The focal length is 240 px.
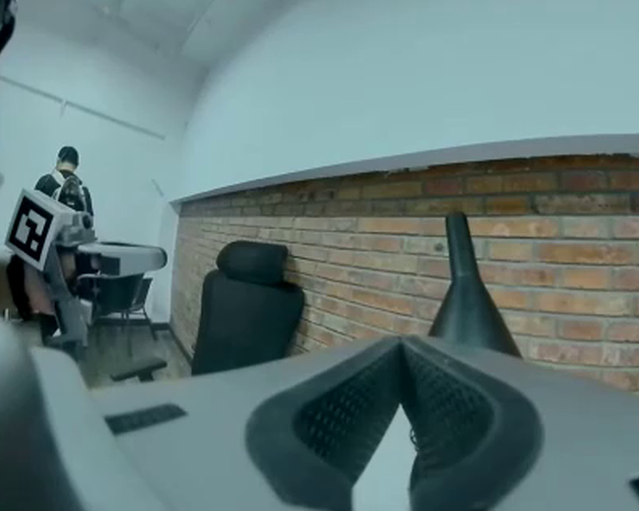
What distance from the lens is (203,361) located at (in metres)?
1.08

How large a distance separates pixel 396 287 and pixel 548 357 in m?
0.45

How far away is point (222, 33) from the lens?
2.15m

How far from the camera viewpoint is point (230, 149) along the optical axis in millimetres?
1461

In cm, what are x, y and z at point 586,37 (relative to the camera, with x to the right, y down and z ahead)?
(56.5, -48.8, 18.2)

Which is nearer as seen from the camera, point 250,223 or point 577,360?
point 577,360

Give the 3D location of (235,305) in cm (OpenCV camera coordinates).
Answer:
(-36.5, 21.7, 109.8)

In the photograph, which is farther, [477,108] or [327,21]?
[327,21]

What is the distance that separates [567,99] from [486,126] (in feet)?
0.63

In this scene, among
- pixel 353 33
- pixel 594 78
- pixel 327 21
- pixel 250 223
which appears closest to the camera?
pixel 594 78

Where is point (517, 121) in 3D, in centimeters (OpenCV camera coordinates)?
(40.1, -27.7, 34.1)

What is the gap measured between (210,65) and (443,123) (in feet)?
12.17

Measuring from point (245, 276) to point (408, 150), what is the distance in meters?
0.86

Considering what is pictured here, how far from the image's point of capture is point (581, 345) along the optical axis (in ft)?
1.09

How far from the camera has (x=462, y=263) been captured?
0.33 m

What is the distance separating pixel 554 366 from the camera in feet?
1.23

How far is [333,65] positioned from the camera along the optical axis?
2.674 ft

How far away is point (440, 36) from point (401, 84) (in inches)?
8.01

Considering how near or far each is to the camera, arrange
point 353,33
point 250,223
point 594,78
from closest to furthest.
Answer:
point 594,78, point 353,33, point 250,223

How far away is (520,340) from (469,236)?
0.34m

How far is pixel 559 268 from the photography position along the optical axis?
377 mm

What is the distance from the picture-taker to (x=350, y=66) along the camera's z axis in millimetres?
744

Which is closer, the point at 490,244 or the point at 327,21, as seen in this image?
the point at 490,244
